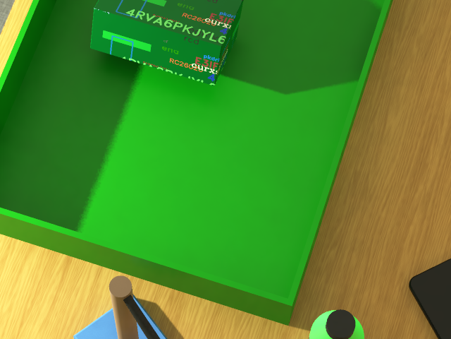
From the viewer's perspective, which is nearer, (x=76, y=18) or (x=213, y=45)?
(x=213, y=45)

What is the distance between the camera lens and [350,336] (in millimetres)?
1571

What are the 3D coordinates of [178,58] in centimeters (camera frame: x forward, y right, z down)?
(177.9, -5.5, -12.9)

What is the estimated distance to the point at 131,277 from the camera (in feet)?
5.714

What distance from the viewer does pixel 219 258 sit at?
174.8 cm

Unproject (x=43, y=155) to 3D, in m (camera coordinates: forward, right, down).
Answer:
(1.793, -0.215, -0.016)

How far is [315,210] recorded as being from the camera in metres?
1.773

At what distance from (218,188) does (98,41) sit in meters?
0.224

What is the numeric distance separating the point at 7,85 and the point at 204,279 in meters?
0.332

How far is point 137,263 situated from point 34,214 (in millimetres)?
153

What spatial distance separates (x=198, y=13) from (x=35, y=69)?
0.214m

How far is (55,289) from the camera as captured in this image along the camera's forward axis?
1.735 metres

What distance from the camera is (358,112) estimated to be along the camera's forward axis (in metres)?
1.824

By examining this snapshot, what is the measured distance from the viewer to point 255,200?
1776mm

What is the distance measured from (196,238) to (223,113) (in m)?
0.161

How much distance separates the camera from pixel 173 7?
1.783 metres

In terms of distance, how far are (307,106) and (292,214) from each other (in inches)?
5.50

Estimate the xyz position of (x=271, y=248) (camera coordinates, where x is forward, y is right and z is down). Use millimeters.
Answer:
(1754, 53, 91)

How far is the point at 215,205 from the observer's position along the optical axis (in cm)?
177.3
